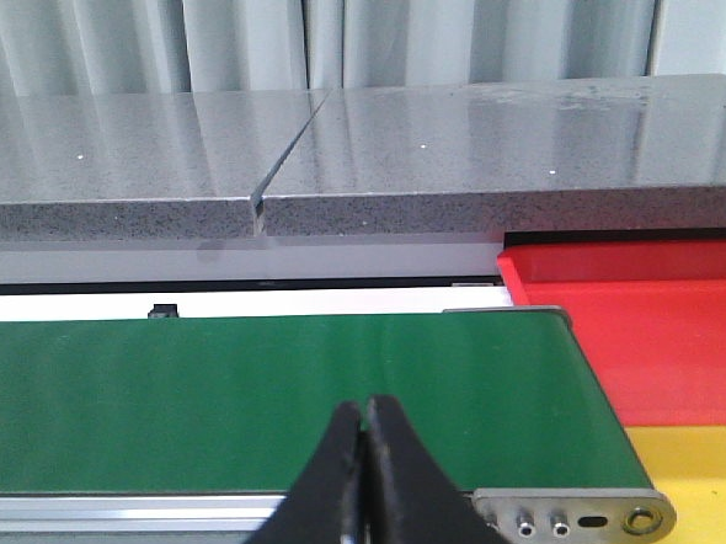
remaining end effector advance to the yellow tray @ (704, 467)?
18.3 centimetres
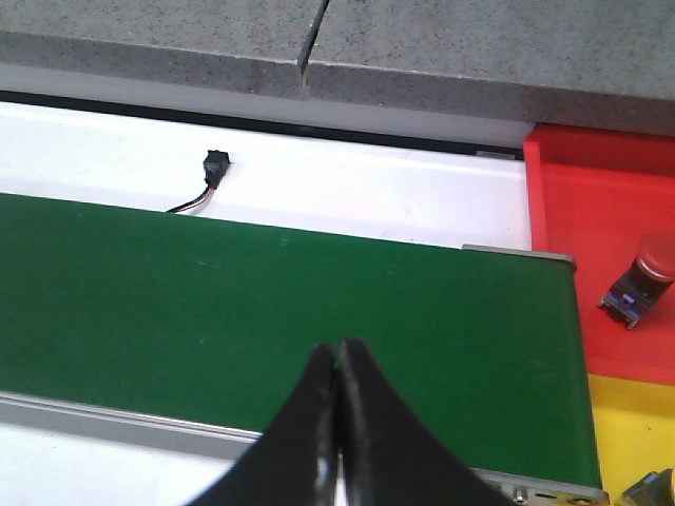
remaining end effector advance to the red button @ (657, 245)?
24.1 centimetres
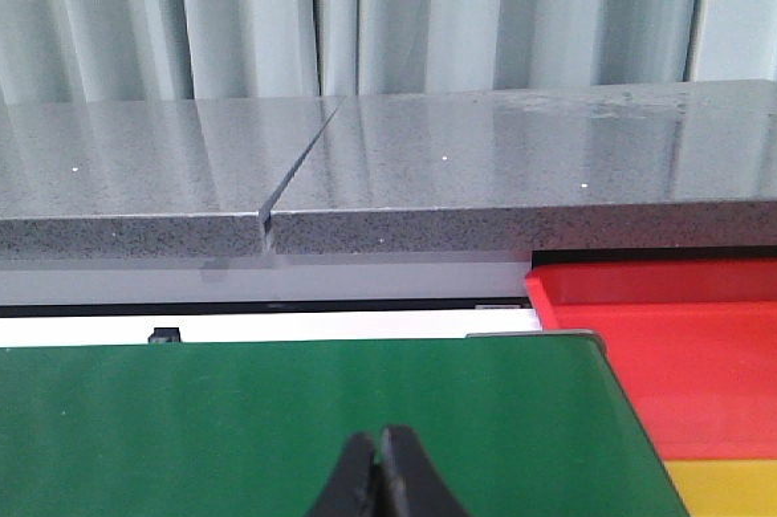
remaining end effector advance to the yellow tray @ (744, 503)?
18.3 centimetres
